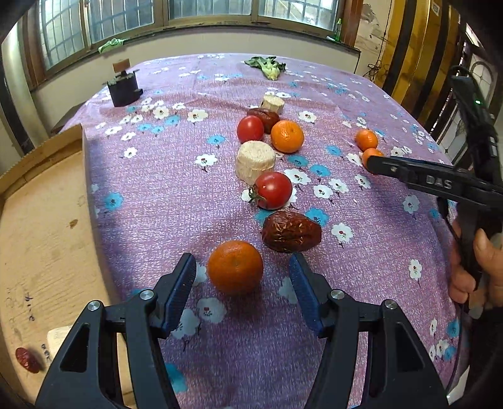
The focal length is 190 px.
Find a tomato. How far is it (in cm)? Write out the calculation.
Position in the image: (272, 190)
Opposite edges: (261, 208), (282, 173)
Size in pixels = sqrt((282 - 261)^2 + (208 - 173)^2) = 41 px
Real size: about 3.2 cm
Depth = focal length * real size / size in pixels = 190 * 3.2 / 41 = 14.8 cm
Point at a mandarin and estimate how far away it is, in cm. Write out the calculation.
Position in the image: (235, 267)
Opposite edges: (206, 271), (263, 264)
Size in pixels = sqrt((263 - 206)^2 + (271 - 264)^2) = 57 px
Real size: about 3.5 cm
Depth = focal length * real size / size in pixels = 190 * 3.5 / 57 = 11.7 cm
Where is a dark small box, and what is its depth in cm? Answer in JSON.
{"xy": [123, 85], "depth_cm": 25.0}
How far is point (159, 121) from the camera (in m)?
0.24
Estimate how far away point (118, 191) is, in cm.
16.4
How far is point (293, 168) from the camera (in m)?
0.19
